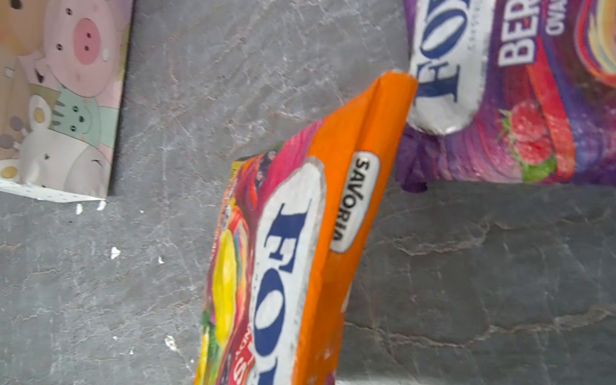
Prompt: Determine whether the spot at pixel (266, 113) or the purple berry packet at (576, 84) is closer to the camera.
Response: the purple berry packet at (576, 84)

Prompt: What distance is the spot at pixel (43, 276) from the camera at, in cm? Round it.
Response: 29 cm

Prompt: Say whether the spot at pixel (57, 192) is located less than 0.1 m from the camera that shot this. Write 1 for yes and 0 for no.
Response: 0

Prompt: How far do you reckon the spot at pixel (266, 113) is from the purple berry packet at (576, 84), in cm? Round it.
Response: 15 cm

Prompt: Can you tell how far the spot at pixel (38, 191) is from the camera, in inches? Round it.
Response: 9 in

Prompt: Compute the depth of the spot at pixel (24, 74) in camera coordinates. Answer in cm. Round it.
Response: 20 cm

